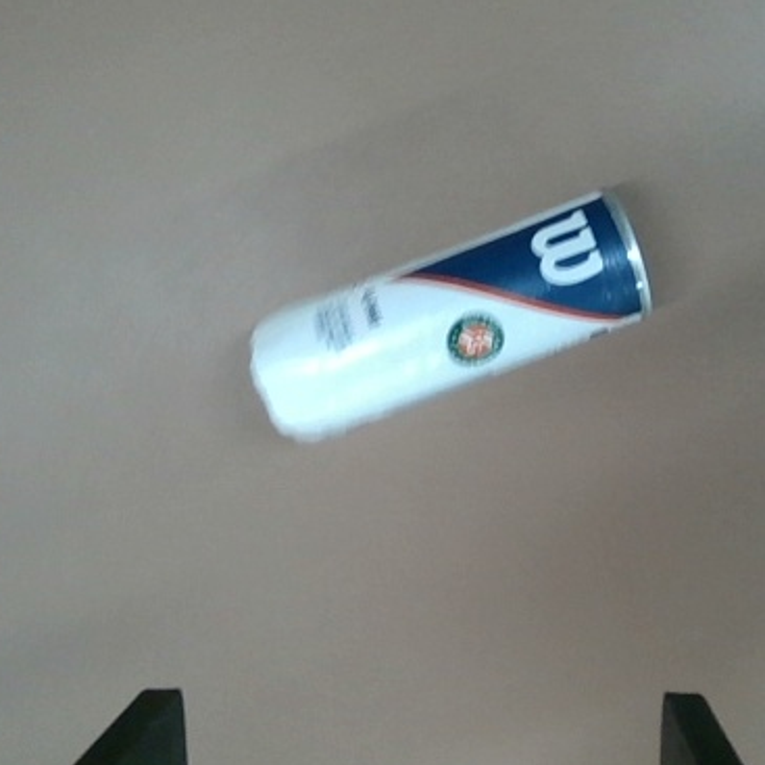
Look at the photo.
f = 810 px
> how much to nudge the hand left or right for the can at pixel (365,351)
Left by 0.047 m.
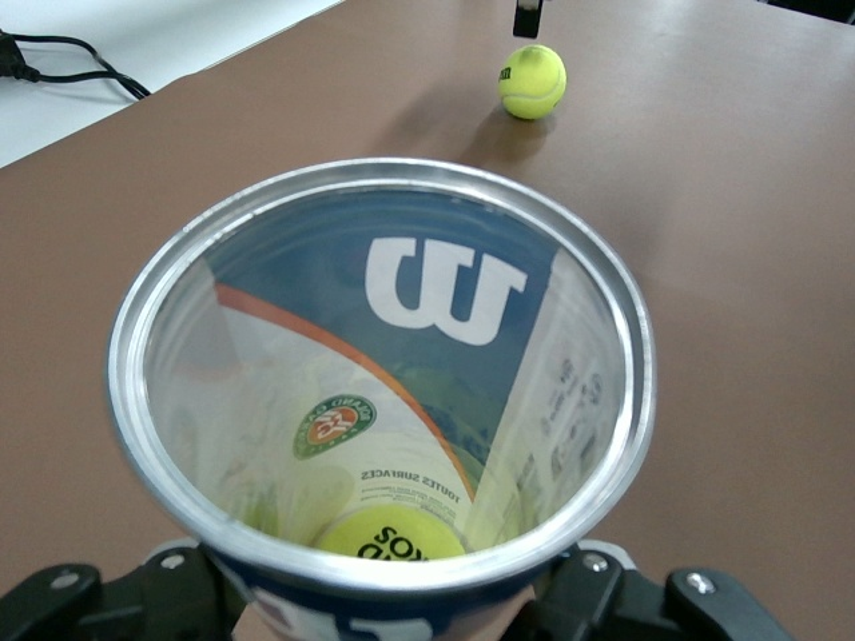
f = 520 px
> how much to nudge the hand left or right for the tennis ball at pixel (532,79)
Right by 0.104 m.
